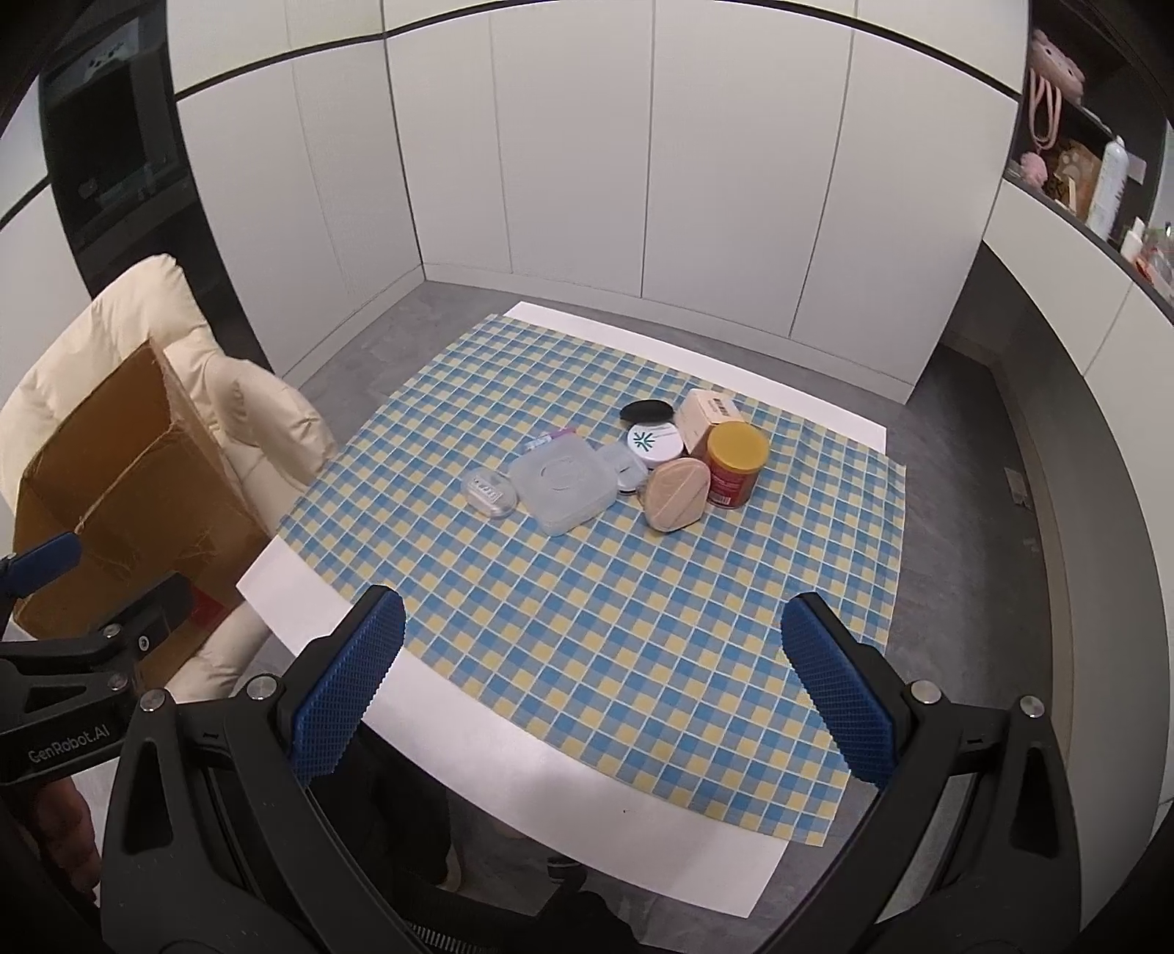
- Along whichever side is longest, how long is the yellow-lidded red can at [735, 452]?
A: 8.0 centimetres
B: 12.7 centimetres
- A
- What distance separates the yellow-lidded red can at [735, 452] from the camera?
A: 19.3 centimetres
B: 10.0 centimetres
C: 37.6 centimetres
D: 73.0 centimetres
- C
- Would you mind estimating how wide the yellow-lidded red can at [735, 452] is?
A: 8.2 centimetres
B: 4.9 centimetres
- B
